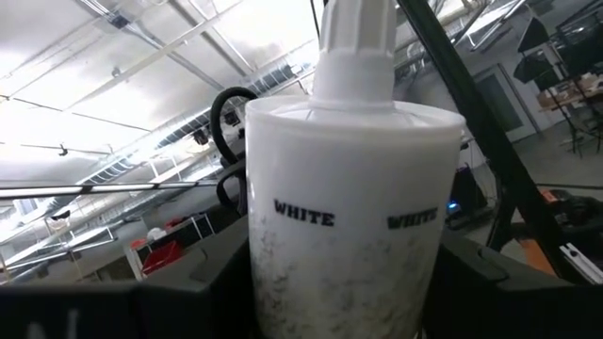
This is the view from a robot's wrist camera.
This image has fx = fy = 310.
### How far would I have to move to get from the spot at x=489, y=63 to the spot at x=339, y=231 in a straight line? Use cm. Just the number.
561.8

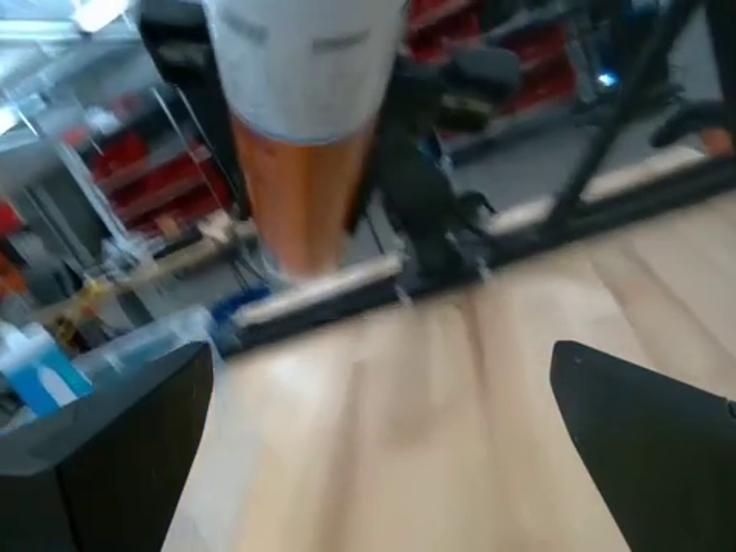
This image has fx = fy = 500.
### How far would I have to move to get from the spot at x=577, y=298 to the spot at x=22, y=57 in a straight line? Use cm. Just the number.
526.0

